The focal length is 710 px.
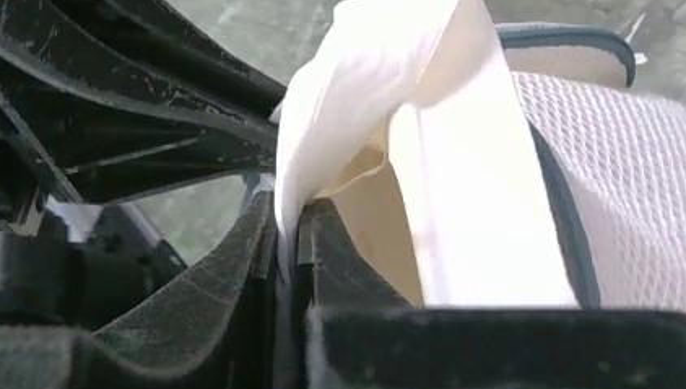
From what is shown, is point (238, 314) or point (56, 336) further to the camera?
point (238, 314)

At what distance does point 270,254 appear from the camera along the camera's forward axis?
109mm

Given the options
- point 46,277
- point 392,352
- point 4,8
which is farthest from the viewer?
point 46,277

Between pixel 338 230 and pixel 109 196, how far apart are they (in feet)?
0.465

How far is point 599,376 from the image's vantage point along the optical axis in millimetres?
33

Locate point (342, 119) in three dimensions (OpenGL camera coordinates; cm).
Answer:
(0.0, 1.4, -13.4)

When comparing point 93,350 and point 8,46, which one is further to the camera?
point 8,46

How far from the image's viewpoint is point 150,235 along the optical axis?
0.557m

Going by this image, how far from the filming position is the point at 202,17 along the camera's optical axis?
1.916 ft

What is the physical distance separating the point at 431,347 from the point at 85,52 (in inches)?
6.91

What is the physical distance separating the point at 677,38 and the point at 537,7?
0.250ft

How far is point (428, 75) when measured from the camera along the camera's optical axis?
0.139m

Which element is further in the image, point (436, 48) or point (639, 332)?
point (436, 48)

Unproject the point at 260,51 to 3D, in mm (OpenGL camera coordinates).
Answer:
(-62, 107, -520)

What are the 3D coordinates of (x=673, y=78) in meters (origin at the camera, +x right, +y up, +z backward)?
(0.149, 0.052, -0.317)

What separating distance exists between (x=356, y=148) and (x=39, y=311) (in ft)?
1.175

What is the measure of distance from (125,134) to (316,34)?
28.0 cm

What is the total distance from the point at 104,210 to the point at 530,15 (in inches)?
15.53

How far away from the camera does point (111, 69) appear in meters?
0.192

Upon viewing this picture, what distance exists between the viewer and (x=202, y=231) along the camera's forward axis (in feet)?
1.708

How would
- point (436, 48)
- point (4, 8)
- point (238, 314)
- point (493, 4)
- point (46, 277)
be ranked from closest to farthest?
point (238, 314) → point (436, 48) → point (4, 8) → point (493, 4) → point (46, 277)

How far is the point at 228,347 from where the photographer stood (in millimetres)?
70

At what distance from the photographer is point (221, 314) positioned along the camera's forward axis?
3.28 inches
